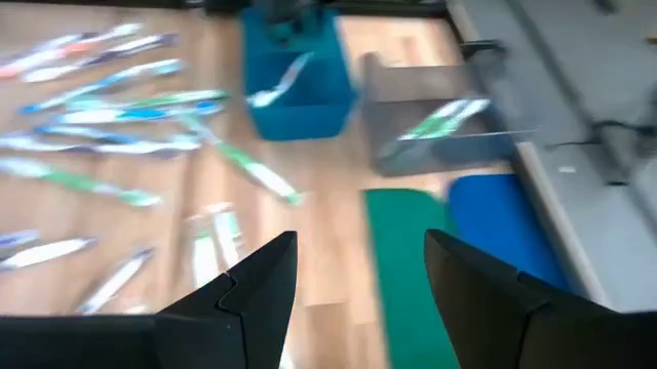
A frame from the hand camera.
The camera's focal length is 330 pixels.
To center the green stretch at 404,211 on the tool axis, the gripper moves 7 cm right and 11 cm down.
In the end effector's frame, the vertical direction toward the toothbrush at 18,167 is down.
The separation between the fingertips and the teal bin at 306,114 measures 28 cm.
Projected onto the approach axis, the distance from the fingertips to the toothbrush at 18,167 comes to 24 cm.
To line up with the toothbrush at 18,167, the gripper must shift left.
